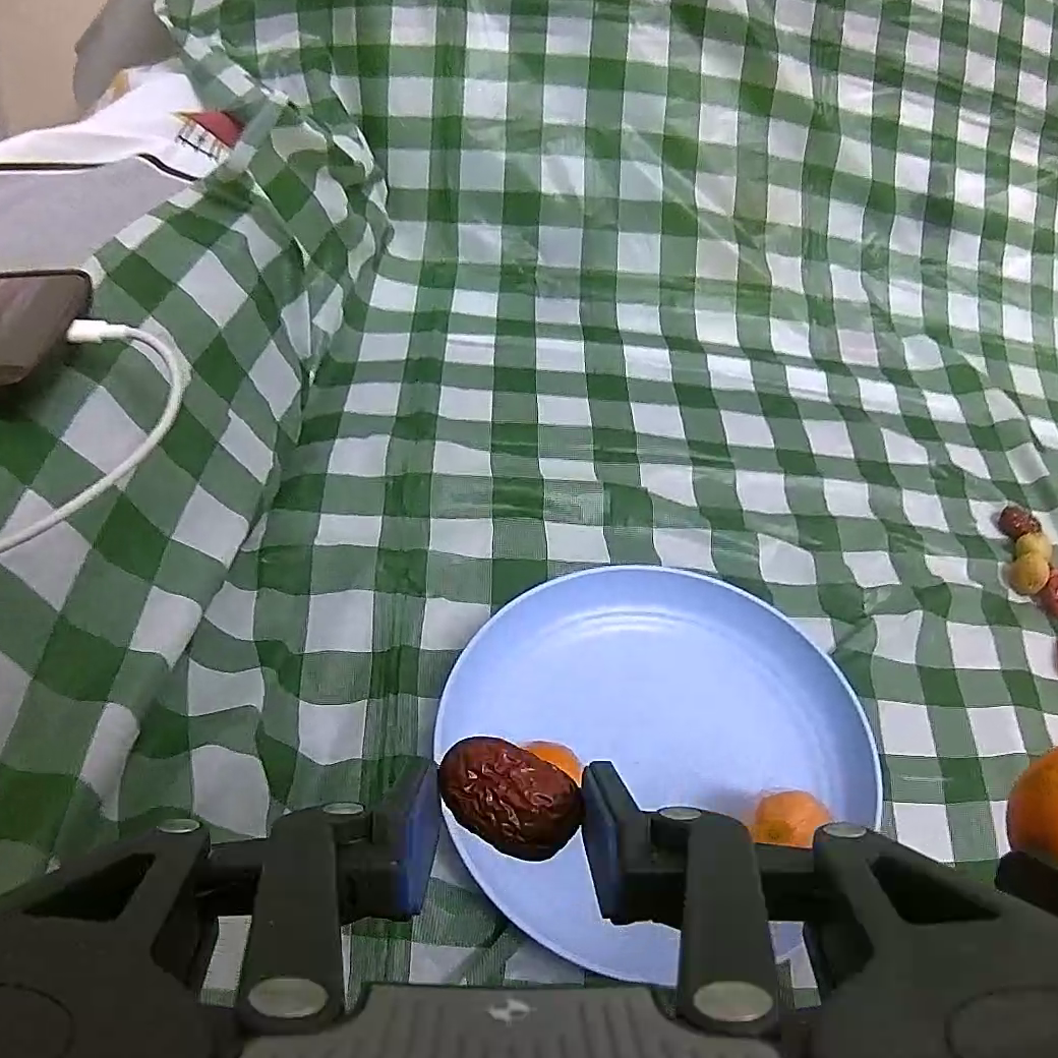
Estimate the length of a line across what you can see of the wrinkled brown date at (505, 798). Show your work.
Real size ≈ 1.8 cm
Edge pixels: (480, 837), (535, 756)
Apparent size = sqrt((535 - 480)^2 + (837 - 756)^2) = 98 px
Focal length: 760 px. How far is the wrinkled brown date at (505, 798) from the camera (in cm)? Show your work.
Depth = focal length * real size / apparent size = 760 * 1.8 / 98 = 14.0 cm
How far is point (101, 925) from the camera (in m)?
0.064
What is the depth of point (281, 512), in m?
0.395
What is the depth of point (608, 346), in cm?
51.8
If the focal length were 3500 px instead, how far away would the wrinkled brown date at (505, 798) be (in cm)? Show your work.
Depth = focal length * real size / apparent size = 3500 * 1.8 / 98 = 64.3 cm
